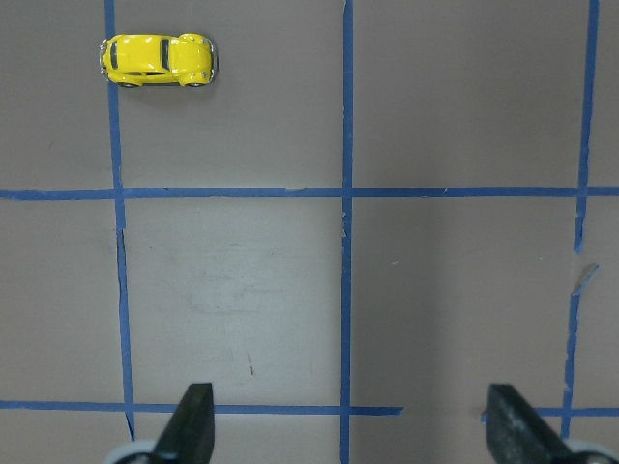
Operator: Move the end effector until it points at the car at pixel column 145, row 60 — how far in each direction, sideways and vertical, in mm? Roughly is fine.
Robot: Lining the jaws up with the car at pixel column 145, row 60 requires a translation of 172 mm to the left and 194 mm up.
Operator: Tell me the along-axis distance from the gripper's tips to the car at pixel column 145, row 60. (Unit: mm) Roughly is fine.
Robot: The gripper's remaining advance to be level with the car at pixel column 145, row 60 is 288 mm.
